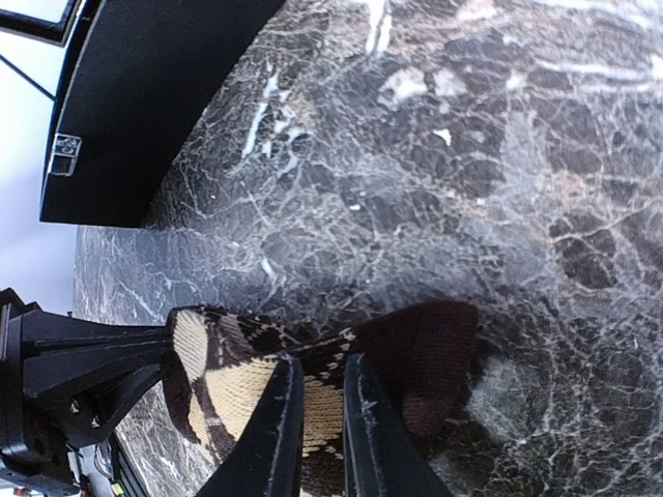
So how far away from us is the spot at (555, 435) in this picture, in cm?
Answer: 6.5 centimeters
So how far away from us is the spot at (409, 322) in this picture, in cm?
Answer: 8.7 centimeters
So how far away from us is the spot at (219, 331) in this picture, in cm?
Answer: 11.2 centimeters
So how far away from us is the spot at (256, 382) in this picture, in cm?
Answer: 8.7 centimeters
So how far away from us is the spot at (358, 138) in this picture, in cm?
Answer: 11.0 centimeters
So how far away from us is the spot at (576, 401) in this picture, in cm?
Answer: 6.3 centimeters
